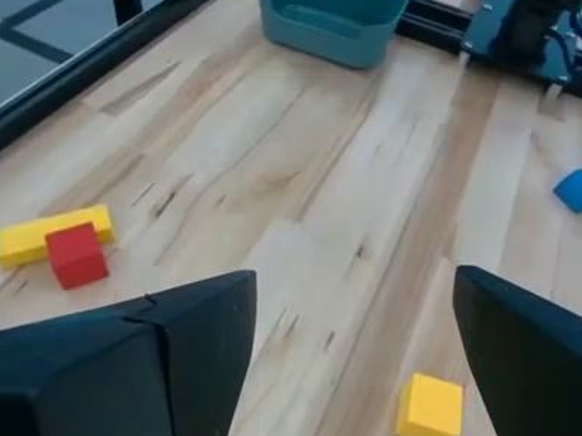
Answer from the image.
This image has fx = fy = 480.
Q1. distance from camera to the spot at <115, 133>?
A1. From where the picture was taken, the spot at <115, 133> is about 429mm away.

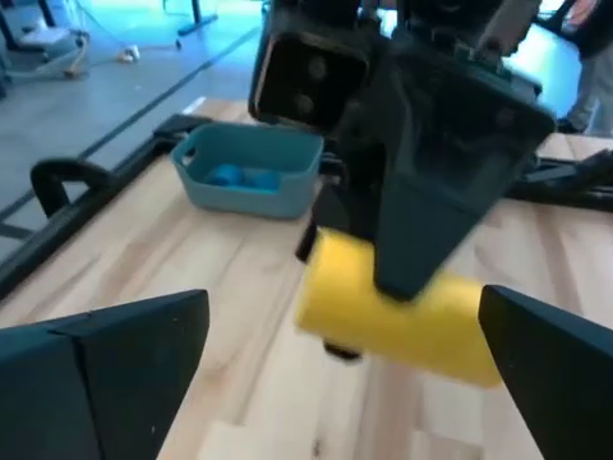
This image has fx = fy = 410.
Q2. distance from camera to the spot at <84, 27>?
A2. From where the picture was taken, the spot at <84, 27> is about 3978mm away.

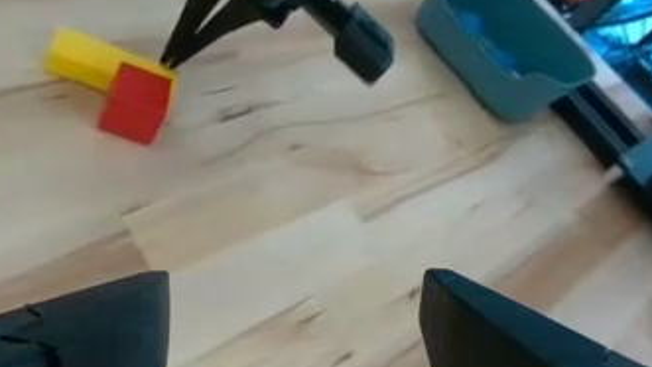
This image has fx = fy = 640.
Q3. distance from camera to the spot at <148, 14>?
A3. From where the picture was taken, the spot at <148, 14> is about 419mm away.

